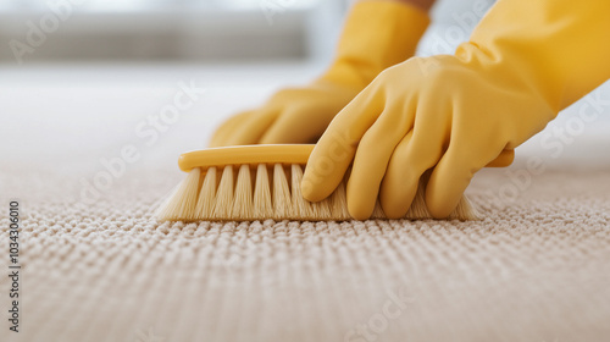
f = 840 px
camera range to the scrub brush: 494 millimeters
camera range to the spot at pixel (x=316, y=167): 471 millimeters
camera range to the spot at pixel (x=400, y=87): 468 millimeters
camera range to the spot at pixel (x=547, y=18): 494 millimeters
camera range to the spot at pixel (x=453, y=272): 377 millimeters
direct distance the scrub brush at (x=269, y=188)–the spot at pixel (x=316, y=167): 38 millimeters
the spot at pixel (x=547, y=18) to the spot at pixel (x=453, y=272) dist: 194 millimeters
